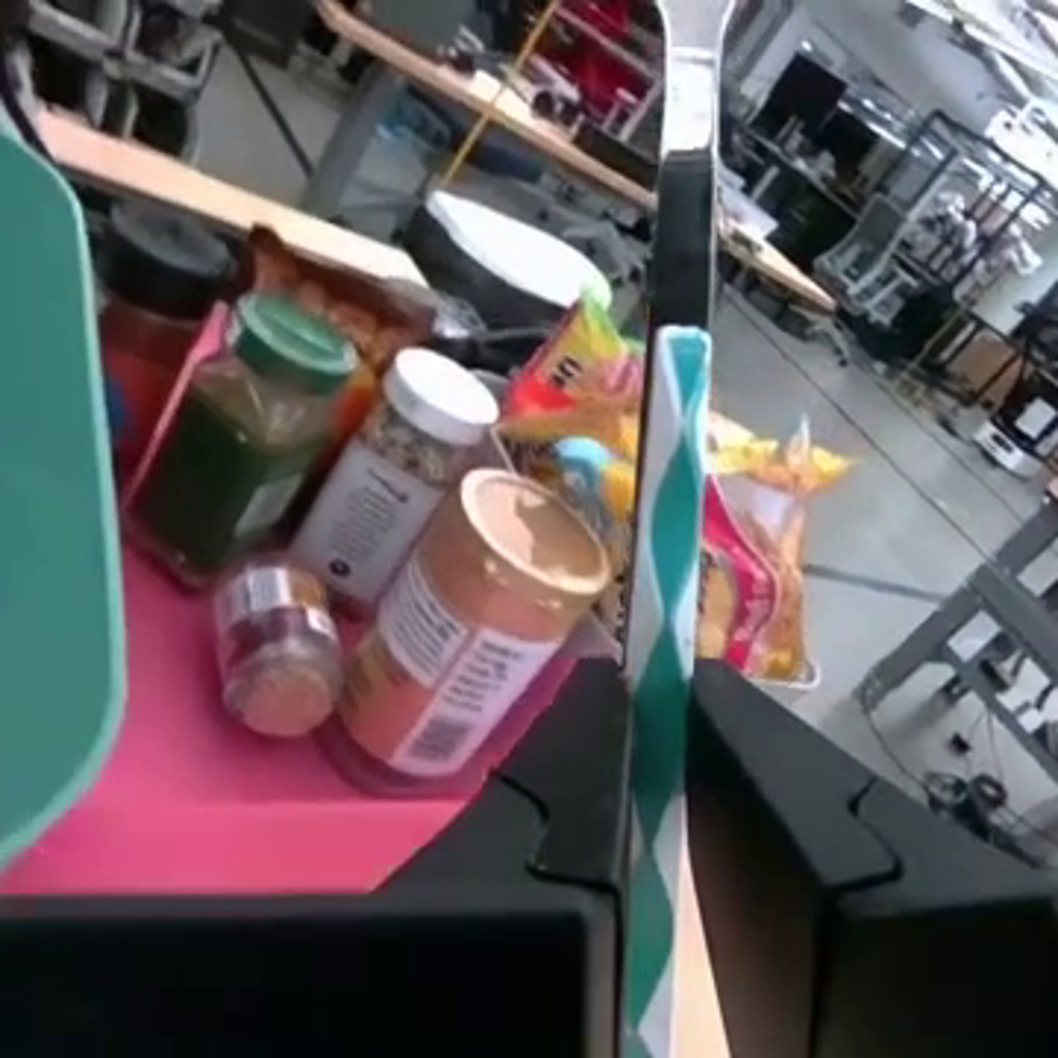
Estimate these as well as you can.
**Question:** Let me know whether the tan-lidded jar at <504, 577> exceeds 4 centimeters in width.
**Answer:** yes

**Question:** What's the range from the camera to the white container?
**Answer:** Estimated at 37 centimeters.

**Question:** What's the end-to-end length of the tan-lidded jar at <504, 577>?
**Answer:** Maybe 12 centimeters.

